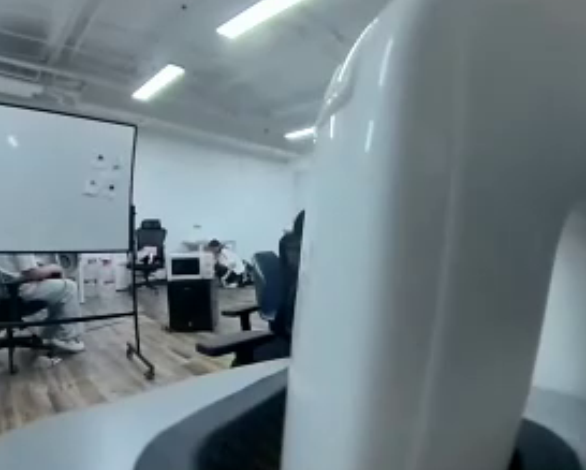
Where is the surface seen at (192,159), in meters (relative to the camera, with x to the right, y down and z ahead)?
(-1.843, -1.317, 5.769)

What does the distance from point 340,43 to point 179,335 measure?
4.244 metres

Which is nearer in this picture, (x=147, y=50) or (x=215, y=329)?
(x=215, y=329)

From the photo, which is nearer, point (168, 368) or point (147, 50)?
point (168, 368)

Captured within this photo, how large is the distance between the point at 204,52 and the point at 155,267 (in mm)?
3469

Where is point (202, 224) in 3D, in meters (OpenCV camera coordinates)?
(-1.633, -0.177, 5.934)

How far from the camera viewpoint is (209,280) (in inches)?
127.75

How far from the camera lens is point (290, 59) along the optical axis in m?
4.721

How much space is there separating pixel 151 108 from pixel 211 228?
91.78 inches

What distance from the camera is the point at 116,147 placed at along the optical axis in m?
2.136

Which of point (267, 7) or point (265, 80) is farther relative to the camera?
point (265, 80)

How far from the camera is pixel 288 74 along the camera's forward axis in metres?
5.222

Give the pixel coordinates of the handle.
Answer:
(464, 286)

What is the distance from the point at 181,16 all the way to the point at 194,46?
75.0 cm

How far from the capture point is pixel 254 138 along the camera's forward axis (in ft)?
20.281

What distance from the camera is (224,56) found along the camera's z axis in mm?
4676

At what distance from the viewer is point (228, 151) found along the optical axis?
611.1cm

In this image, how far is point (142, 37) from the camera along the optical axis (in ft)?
13.121
